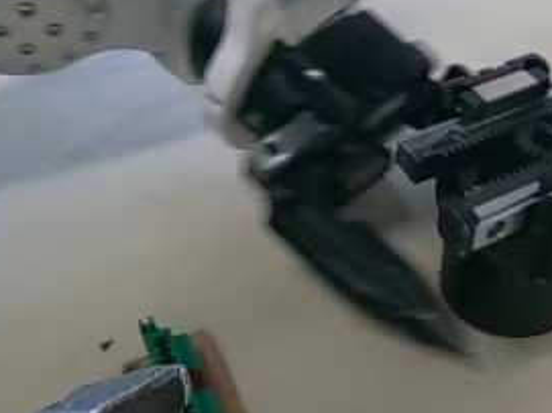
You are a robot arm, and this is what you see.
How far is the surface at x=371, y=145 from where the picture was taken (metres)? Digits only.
0.238
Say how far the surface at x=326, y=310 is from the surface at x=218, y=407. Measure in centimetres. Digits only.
4.2
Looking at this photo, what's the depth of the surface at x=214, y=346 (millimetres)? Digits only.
231
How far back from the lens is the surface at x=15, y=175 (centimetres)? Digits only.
29.7
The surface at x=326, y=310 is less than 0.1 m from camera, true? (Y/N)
N
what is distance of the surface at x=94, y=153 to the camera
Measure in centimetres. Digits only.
30.1
